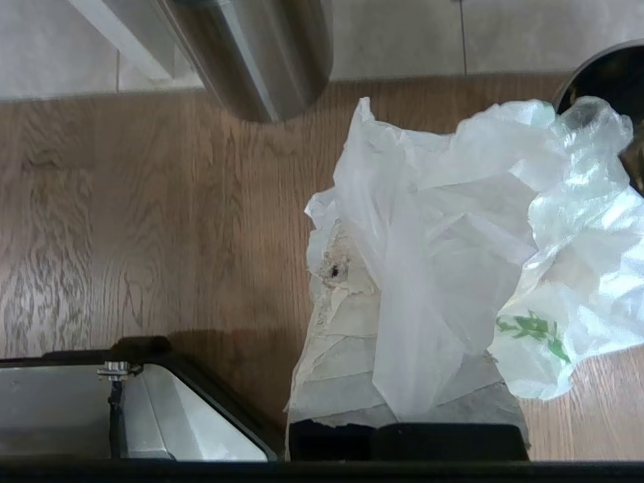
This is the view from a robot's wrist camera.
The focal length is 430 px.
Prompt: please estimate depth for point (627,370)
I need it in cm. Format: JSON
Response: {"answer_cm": 67.6}

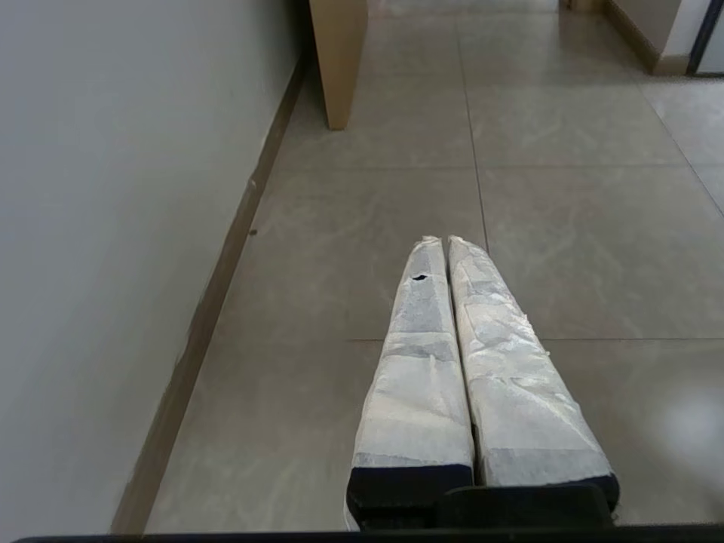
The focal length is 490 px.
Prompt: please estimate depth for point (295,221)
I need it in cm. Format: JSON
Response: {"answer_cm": 129.6}

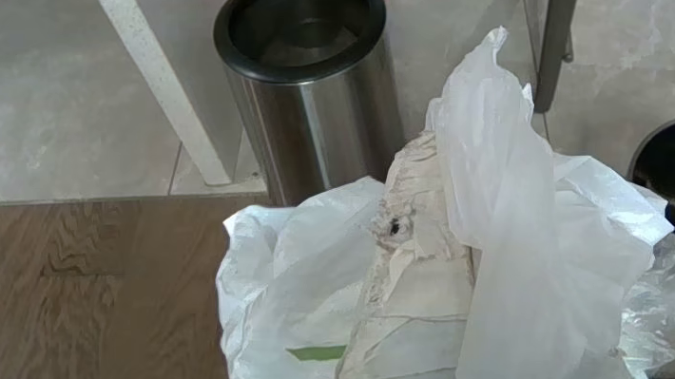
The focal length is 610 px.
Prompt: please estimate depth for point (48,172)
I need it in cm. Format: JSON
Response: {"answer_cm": 107.8}

